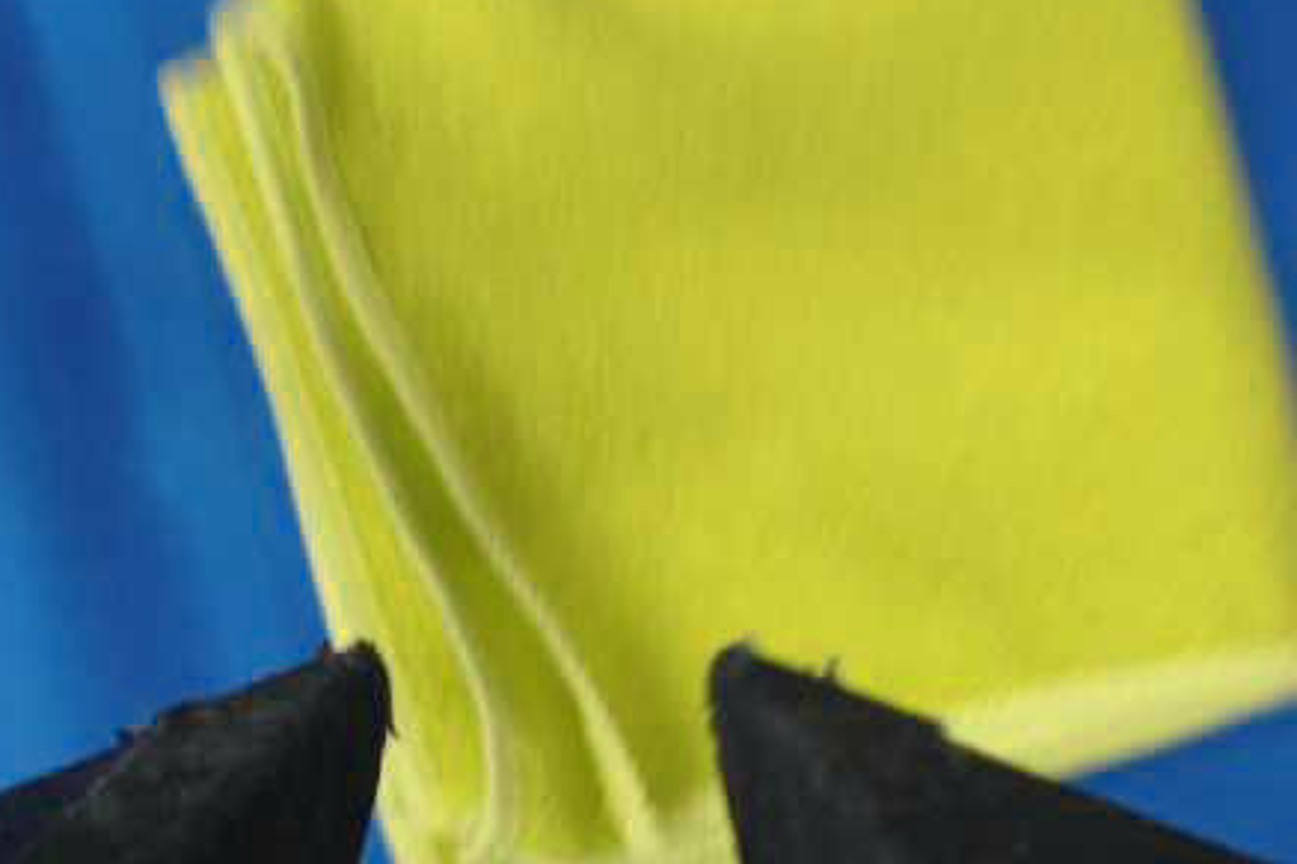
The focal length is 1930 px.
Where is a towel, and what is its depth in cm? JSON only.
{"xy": [740, 253], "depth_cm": 29.5}
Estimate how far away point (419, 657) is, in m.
0.295
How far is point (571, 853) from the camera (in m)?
0.292
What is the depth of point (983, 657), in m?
0.286
